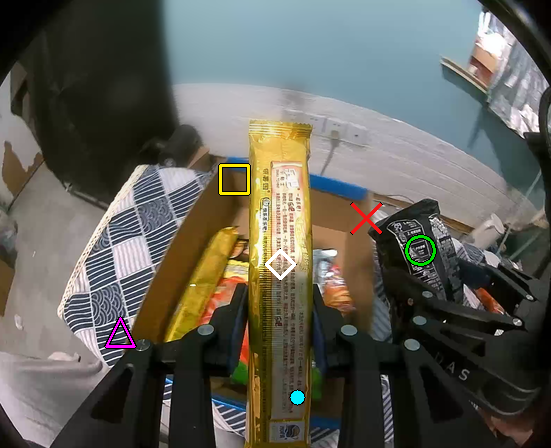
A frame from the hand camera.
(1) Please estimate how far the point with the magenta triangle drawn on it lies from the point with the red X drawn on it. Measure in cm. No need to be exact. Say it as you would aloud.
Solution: Forty-two centimetres.
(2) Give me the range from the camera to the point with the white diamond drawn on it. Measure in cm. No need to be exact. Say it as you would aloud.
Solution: Ten centimetres.
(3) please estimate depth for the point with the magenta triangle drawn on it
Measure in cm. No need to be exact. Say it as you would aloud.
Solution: Twenty-four centimetres.
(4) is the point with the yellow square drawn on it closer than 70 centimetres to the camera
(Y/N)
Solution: Y.
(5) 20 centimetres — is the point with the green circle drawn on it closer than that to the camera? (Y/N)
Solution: Y.
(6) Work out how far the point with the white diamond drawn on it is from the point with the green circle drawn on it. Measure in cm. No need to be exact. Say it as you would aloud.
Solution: Eleven centimetres.
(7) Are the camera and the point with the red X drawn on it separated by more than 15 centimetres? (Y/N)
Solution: Y.
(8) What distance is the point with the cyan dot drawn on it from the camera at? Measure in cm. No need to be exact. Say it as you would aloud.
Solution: Eight centimetres.
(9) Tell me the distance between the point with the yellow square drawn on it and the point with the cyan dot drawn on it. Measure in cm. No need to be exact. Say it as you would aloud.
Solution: Thirty-three centimetres.
